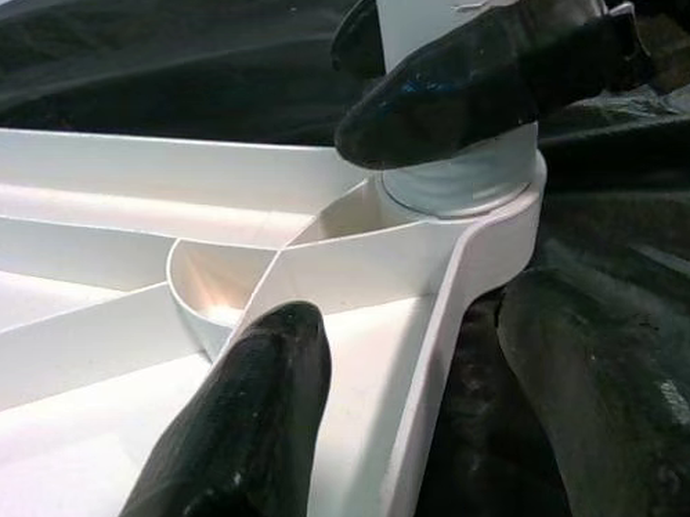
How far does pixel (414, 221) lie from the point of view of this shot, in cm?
~16.1 centimetres.
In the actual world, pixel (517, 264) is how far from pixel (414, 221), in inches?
~1.4 inches.
